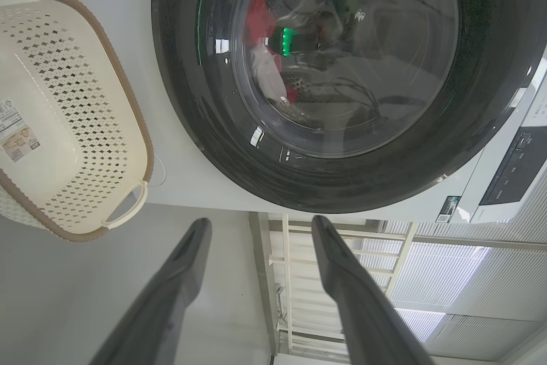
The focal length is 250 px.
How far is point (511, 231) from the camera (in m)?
1.365
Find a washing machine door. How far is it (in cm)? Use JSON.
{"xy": [207, 129], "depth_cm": 38.9}
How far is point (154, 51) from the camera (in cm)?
37.8
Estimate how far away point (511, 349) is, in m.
2.015
